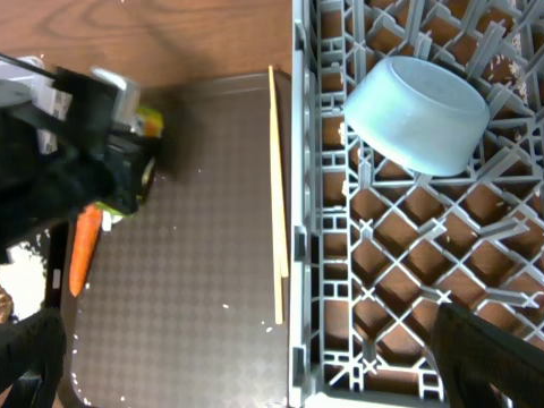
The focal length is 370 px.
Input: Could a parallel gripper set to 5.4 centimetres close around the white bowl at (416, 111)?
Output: no
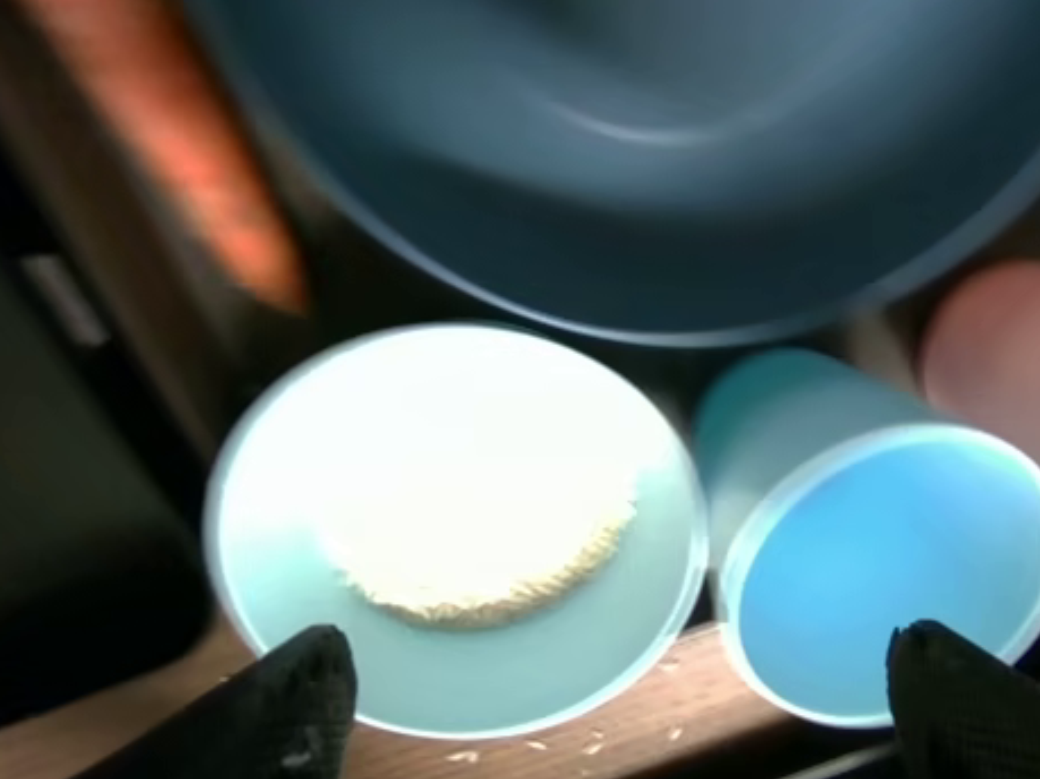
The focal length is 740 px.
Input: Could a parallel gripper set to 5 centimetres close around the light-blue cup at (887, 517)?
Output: no
